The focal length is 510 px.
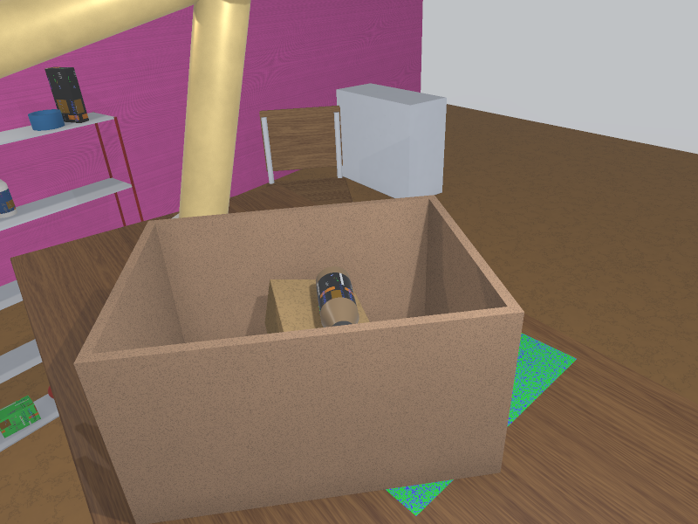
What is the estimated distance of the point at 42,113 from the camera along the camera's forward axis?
1.730 meters

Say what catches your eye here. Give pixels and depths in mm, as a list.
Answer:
- bottle (336, 298): 611 mm

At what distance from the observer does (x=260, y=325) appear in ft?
2.575

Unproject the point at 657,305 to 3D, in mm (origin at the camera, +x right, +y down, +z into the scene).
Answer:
(1477, 207, 2437)

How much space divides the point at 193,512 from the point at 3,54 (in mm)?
557

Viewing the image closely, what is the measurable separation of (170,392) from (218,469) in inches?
4.36

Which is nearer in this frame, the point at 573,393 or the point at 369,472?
the point at 369,472

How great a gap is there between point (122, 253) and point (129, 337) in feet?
2.037

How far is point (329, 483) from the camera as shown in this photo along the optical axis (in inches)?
21.54

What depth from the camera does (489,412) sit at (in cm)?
52.8

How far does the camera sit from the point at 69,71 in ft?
5.521

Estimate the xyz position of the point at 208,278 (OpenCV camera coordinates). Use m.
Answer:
(-0.202, 0.023, 0.734)

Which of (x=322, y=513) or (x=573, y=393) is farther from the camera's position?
(x=573, y=393)

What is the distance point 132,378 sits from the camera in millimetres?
448

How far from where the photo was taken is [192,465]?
508 mm

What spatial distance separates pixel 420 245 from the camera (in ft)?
2.478

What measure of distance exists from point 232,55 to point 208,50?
3.1 centimetres

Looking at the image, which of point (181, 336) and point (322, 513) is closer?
point (322, 513)
